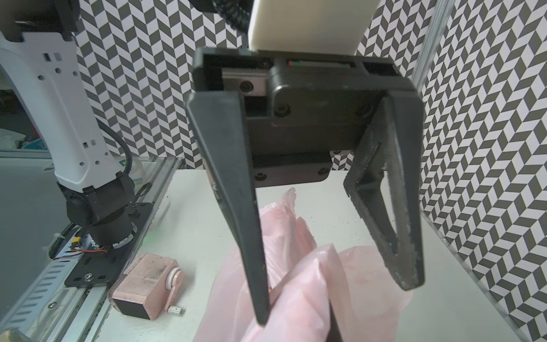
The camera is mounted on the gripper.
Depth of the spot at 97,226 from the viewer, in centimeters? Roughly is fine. Approximately 43 centimeters.
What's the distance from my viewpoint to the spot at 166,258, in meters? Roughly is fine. It's roughly 0.40 meters from the lens.
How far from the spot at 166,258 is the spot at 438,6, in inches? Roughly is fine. Close to 33 inches.
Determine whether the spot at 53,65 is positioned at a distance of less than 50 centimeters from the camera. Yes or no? Yes.
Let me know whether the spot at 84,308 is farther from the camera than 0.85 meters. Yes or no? No.
